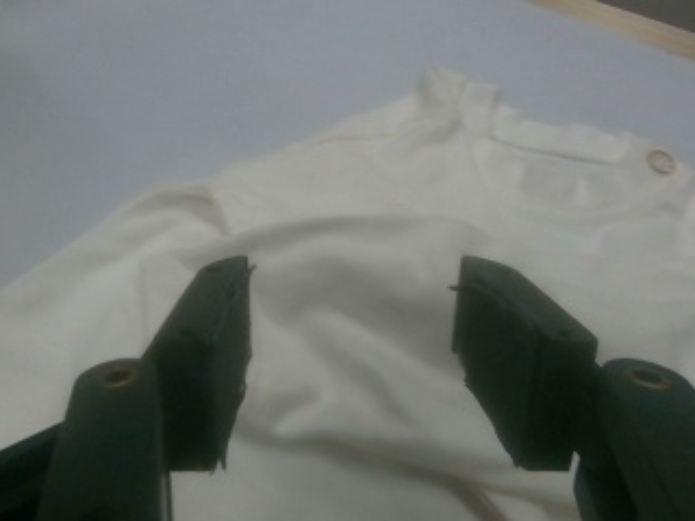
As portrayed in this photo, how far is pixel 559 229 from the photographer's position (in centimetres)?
21.3

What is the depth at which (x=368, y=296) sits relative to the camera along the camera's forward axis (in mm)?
177

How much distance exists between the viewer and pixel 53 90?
0.246 meters

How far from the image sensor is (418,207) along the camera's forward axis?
0.698 feet

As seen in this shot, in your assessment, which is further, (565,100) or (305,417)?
(565,100)

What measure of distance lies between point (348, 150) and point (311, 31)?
0.125 meters

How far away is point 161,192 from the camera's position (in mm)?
204

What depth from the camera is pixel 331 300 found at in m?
0.178

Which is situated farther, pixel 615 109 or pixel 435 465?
pixel 615 109

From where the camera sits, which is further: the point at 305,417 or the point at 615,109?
the point at 615,109

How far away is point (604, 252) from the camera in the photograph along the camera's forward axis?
0.677ft

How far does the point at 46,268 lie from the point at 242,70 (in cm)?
16.0

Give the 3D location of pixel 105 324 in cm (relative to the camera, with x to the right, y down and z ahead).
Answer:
(-8.7, 2.3, 16.3)

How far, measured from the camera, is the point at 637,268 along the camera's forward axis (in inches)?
7.96

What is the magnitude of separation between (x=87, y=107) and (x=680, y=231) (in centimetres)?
29.1

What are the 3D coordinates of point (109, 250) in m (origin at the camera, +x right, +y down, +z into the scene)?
(-0.095, -0.004, 0.182)

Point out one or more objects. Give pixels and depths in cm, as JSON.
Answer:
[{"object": "cloth", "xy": [374, 218], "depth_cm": 19.3}]

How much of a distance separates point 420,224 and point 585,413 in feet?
0.425
